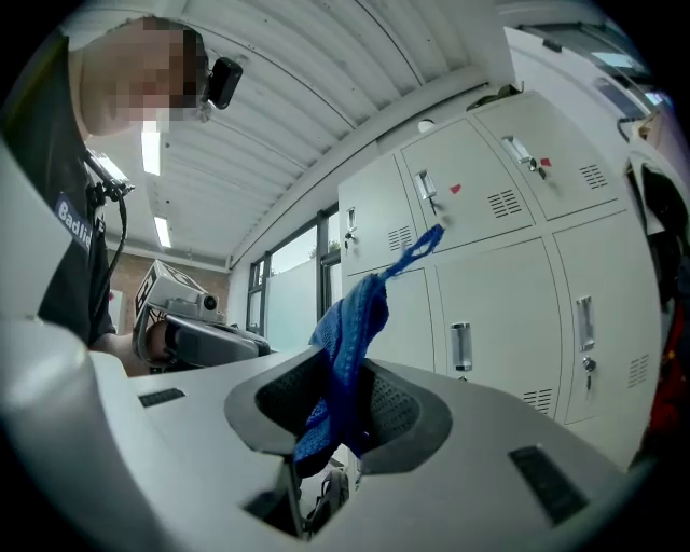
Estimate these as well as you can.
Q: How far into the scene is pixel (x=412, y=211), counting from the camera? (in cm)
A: 45 centimetres, roughly.
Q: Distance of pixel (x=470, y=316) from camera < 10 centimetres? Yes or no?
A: No
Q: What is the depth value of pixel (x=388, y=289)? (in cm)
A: 46 centimetres from the camera.
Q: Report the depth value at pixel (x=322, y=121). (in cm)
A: The depth is 118 centimetres.
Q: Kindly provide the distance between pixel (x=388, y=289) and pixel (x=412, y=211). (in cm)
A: About 24 centimetres, straight-line.
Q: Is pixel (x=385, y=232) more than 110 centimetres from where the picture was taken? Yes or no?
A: No
